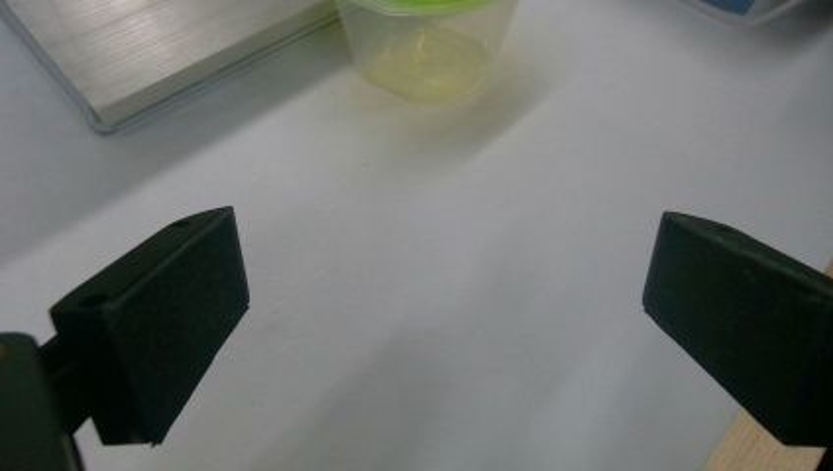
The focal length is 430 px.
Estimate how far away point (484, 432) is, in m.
0.135
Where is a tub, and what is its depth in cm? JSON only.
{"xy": [427, 50], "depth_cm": 20.6}
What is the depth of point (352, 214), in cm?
18.0
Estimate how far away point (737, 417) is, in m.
0.139
